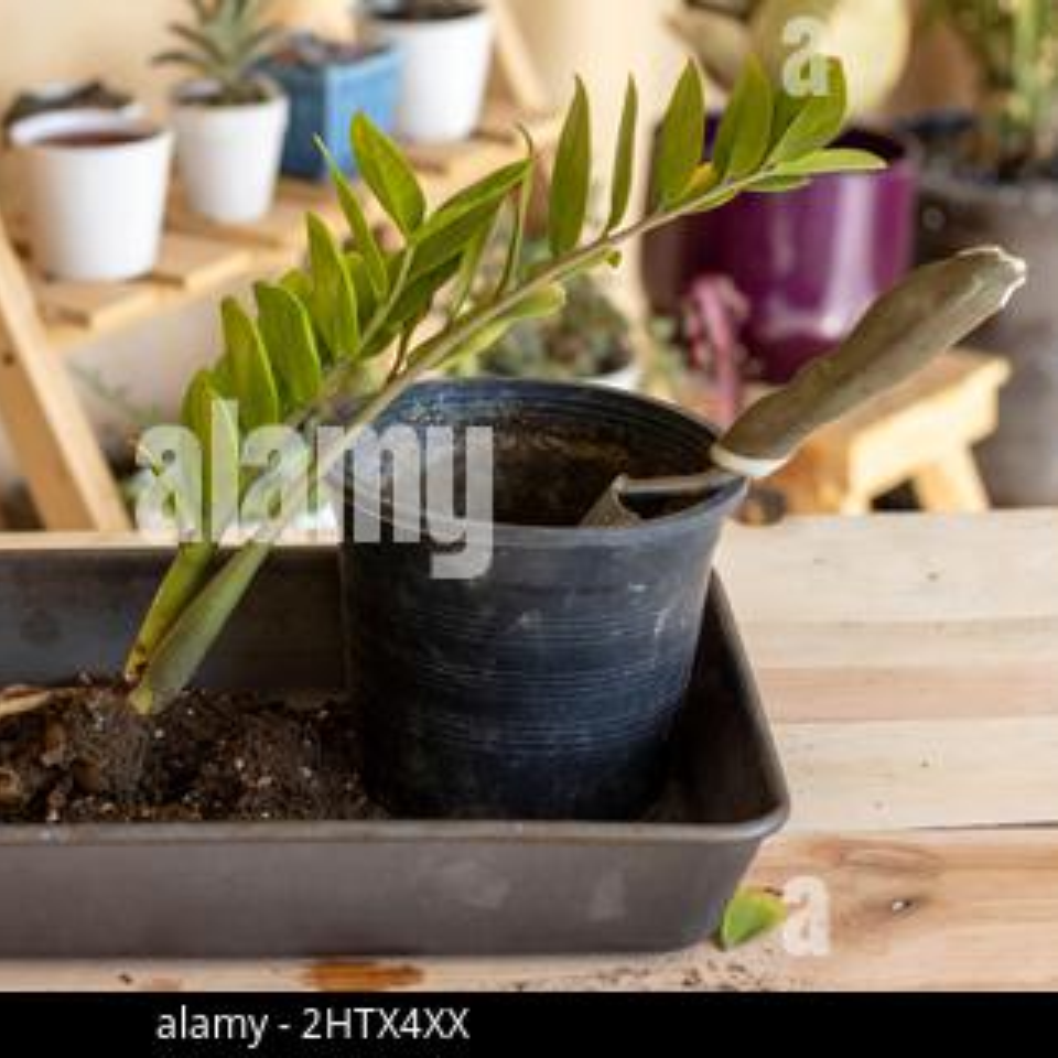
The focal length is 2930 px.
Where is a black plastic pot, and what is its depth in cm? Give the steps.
Position in the image: (533, 616)
Edges: (467, 814), (600, 388)
Size in pixels = √((600 - 467)² + (814 - 388)²) = 446 px
True size ≈ 16.5 cm
Distance = focal length × true size / size in pixels = 2930 × 16.5 / 446 = 108.4 cm
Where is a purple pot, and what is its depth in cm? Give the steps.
Position in the image: (798, 256)
Edges: (662, 312), (917, 200)
Size in pixels = √((917 - 662)² + (312 - 200)²) = 279 px
True size ≈ 18.8 cm
Distance = focal length × true size / size in pixels = 2930 × 18.8 / 279 = 197.4 cm
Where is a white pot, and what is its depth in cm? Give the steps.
Position in the image: (94, 193)
Edges: (67, 110), (117, 279)
Size in pixels = √((117 - 67)² + (279 - 110)²) = 176 px
True size ≈ 10.0 cm
Distance = focal length × true size / size in pixels = 2930 × 10.0 / 176 = 166.5 cm
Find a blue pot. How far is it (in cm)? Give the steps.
Position in the image: (335, 107)
Edges: (285, 153), (395, 51)
Size in pixels = √((395 - 285)² + (153 - 51)²) = 150 px
True size ≈ 9.2 cm
Distance = focal length × true size / size in pixels = 2930 × 9.2 / 150 = 179.7 cm
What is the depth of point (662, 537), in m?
1.04
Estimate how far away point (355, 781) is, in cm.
113.2
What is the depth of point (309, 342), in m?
1.07
